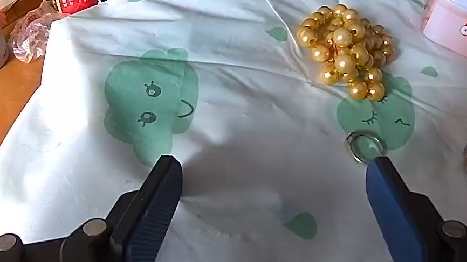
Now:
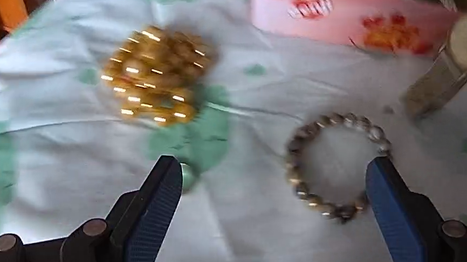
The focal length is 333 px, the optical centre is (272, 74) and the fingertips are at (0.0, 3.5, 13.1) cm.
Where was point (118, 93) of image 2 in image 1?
[313, 57]
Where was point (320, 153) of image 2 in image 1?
out of view
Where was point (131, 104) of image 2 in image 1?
[336, 69]
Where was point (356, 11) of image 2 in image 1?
out of view
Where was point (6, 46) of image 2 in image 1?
out of view
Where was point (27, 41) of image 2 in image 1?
out of view
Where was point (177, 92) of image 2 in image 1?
[371, 71]
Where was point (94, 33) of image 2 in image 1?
out of view
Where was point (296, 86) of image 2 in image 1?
[462, 95]
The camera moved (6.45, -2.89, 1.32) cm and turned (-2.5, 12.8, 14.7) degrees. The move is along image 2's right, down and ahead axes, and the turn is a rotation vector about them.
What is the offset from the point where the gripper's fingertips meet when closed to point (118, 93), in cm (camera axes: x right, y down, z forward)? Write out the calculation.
Match in image 1: (313, 57)
Lens distortion: too large to triangulate
Estimated depth ≈ 17.2 cm
Right of the camera ≈ -8.7 cm
Down from the camera ≈ 1.1 cm
Offset = (right, down, depth) − fingertips = (-8.7, 1.1, 17.2) − (0.0, 3.5, 13.1) = (-8.7, -2.4, 4.1) cm
Would closing now pinch that exact spot? no
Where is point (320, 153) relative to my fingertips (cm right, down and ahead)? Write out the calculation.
Match in image 1: out of view, so can't triangulate
Estimated depth ≈ 17.1 cm
Right of the camera = (x − centre x) × depth / focal length = (320 − 272) × 17.1 / 333 = 2.5 cm
Down from the camera = (y − centre y) × depth / focal length = (153 − 74) × 17.1 / 333 = 4.1 cm
Offset = (right, down, depth) − fingertips = (2.5, 4.1, 17.1) − (0.0, 3.5, 13.1) = (2.5, 0.6, 4.0) cm
Would closing now pinch that exact spot? no
